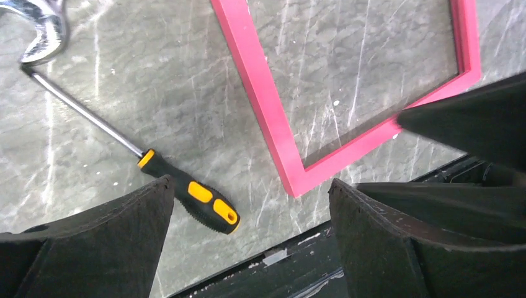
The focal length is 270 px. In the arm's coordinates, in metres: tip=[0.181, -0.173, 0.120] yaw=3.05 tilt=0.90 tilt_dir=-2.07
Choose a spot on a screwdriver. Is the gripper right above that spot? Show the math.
Screwdriver: at (207, 205)
Where the gripper would land: (203, 159)
Error right in the image ≈ -0.004 m
Error up in the image ≈ -0.035 m
Image right, in the arm's axes = (cos(yaw), sin(yaw)) = (cos(3.05), sin(3.05)) = (-0.996, 0.091)
Image up, in the arm's axes = (-sin(yaw), cos(yaw)) = (-0.091, -0.996)
Move = error right · image right + error up · image up = -0.004 · (-0.996, 0.091) + (-0.035) · (-0.091, -0.996) = (0.007, 0.034) m
Goal = tip + move = (0.181, -0.173) + (0.007, 0.034) = (0.188, -0.139) m
Length of the move = √(0.007² + 0.034²) = 0.035 m
Lined up (within 0.02 m)? 0.035 ≥ 0.02, so no
